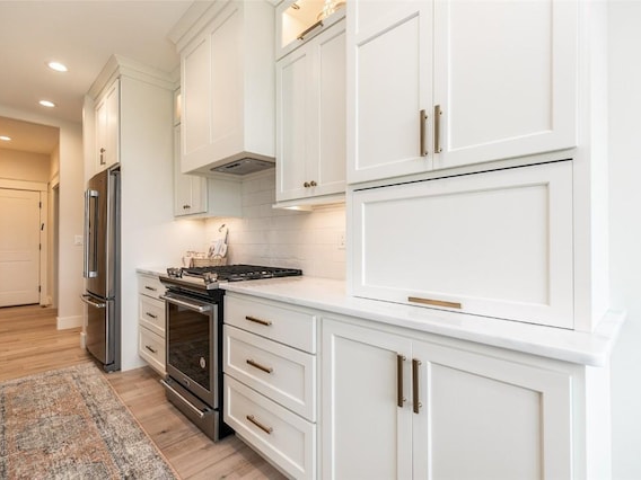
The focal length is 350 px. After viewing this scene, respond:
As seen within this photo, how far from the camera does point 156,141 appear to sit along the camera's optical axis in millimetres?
3364

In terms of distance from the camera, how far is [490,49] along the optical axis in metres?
1.08

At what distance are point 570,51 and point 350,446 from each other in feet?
4.79

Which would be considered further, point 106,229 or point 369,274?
point 106,229

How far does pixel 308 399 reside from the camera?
145cm

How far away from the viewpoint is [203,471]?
1735mm

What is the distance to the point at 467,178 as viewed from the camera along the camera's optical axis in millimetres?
1143

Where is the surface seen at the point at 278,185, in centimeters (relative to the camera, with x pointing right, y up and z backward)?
(-27, 35, -224)

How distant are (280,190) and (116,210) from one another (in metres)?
1.80

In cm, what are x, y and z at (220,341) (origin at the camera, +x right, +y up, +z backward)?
(-56, -58, -196)

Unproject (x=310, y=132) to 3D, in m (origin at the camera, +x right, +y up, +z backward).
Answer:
(-0.05, 0.62, -2.01)

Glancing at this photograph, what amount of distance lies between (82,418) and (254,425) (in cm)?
131

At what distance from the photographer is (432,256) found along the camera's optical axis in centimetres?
124

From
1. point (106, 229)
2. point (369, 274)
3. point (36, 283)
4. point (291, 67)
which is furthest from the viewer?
point (36, 283)

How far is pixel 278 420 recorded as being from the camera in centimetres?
162

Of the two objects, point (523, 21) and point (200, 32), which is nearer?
point (523, 21)

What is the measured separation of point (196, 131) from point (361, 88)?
1.59 metres

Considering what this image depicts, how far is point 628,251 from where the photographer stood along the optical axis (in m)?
1.23

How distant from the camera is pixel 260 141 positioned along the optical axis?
220 cm

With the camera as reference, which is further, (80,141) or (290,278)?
(80,141)

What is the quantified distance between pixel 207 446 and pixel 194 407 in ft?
0.80

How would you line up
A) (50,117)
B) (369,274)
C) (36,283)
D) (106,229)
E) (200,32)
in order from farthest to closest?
(36,283)
(50,117)
(106,229)
(200,32)
(369,274)

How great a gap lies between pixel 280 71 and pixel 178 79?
167 cm
